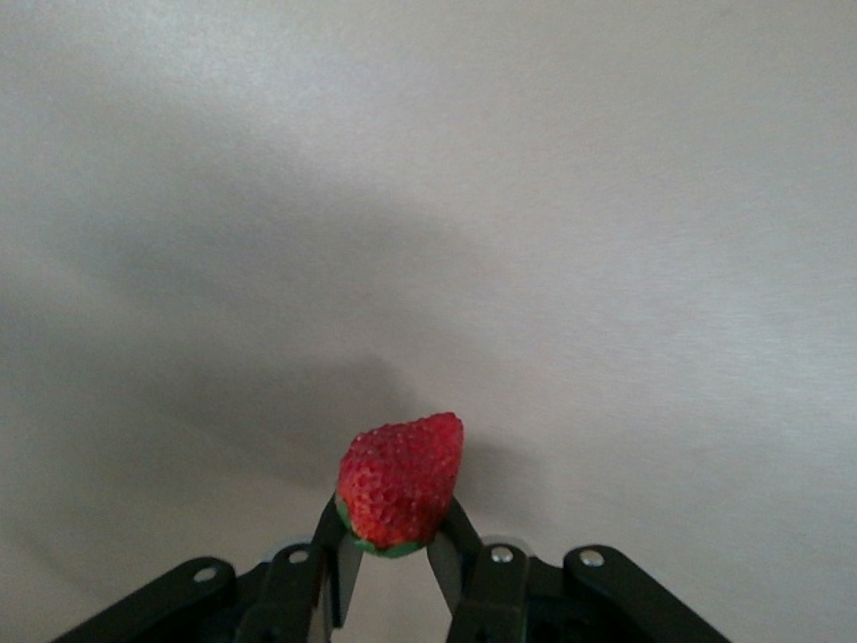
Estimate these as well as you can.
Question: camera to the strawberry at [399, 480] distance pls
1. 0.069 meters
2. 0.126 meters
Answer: 2

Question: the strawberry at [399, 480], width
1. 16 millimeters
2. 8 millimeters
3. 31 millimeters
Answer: 3

